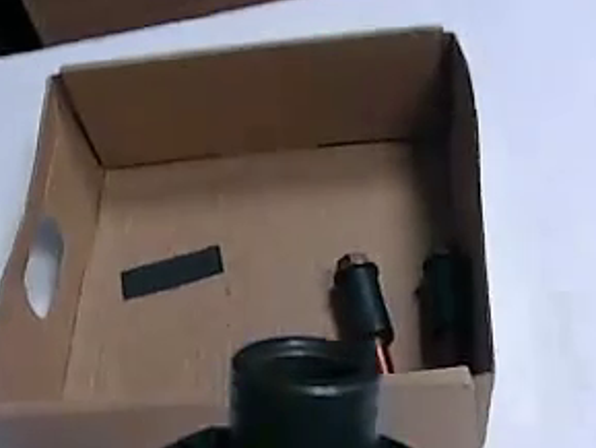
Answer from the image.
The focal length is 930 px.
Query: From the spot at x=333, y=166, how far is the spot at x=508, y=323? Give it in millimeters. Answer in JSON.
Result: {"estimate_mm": 131}
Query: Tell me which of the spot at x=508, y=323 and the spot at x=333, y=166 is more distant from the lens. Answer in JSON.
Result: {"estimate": "spot at x=333, y=166"}
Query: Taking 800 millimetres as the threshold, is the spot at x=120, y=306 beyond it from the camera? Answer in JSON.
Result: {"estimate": false}
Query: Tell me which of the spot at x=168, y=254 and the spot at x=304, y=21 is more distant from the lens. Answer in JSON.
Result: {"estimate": "spot at x=304, y=21"}
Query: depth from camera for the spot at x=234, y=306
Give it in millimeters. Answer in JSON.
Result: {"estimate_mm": 441}
